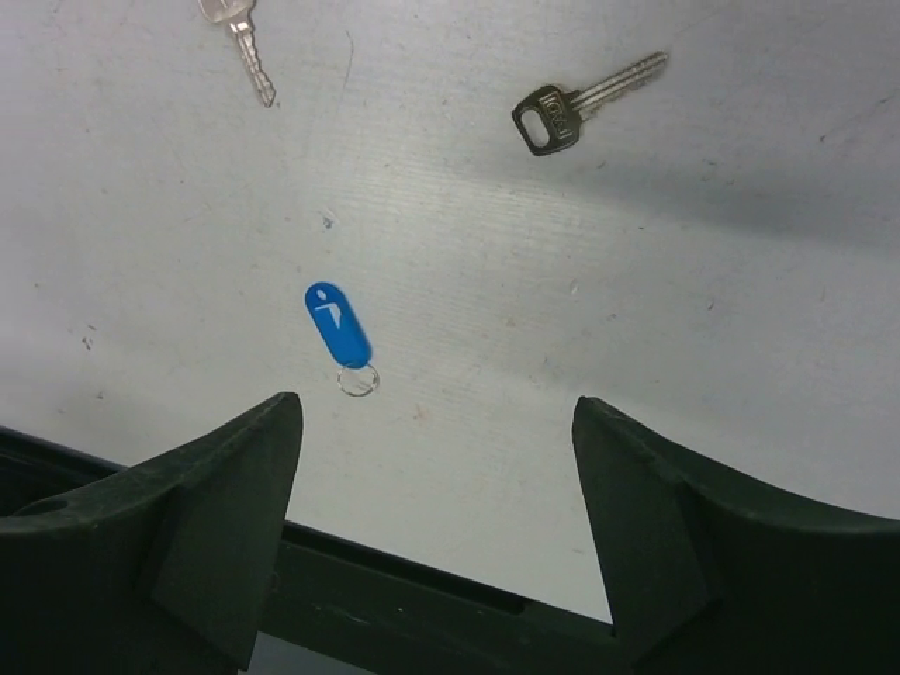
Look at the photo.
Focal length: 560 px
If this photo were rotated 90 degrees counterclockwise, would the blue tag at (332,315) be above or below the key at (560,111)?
below
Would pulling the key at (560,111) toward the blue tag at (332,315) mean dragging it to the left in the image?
yes
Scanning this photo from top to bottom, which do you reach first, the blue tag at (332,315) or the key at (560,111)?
the key
